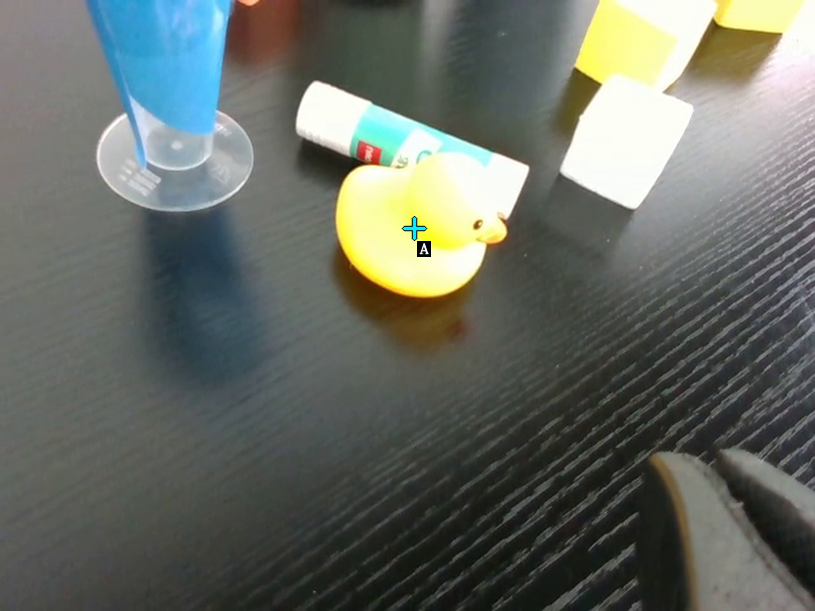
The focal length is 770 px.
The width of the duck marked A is 5.3 centimeters.
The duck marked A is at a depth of 24.1 centimeters.
